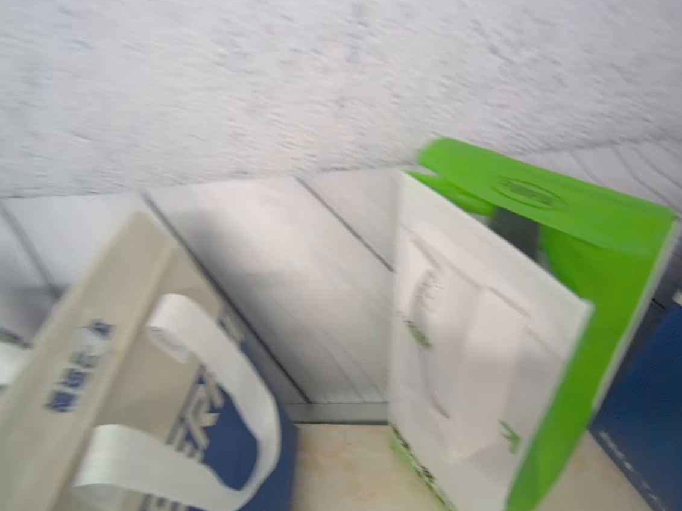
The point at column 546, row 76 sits twenty-three centimetres from the camera.
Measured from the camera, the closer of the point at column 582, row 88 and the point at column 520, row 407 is the point at column 520, row 407.
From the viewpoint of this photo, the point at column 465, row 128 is twenty-five centimetres away.
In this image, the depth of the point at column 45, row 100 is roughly twenty-seven centimetres.
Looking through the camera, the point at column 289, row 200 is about thirty centimetres away.
